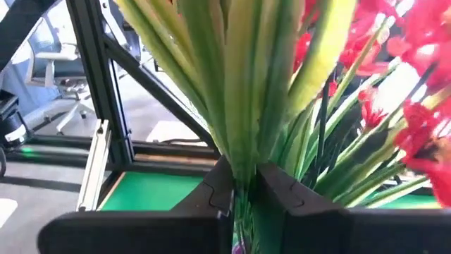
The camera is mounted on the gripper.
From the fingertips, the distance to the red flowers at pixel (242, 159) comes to 22 millimetres.
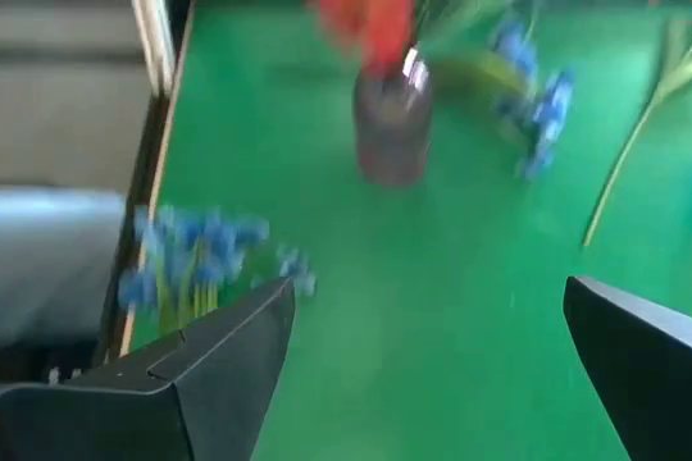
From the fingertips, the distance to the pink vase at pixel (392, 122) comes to 215 millimetres.
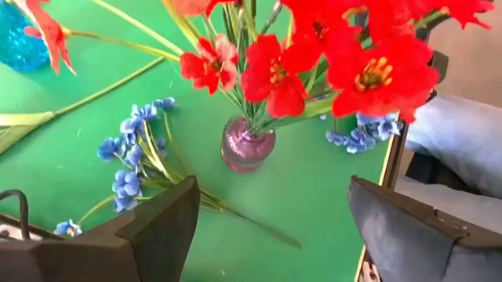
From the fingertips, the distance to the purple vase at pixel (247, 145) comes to 160 millimetres.
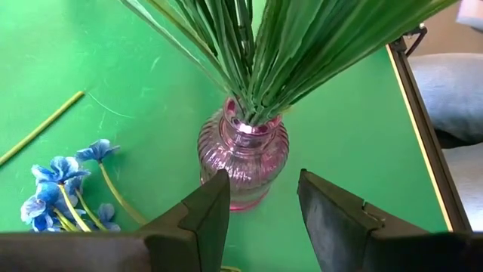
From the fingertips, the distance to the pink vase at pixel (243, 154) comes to 31 millimetres.
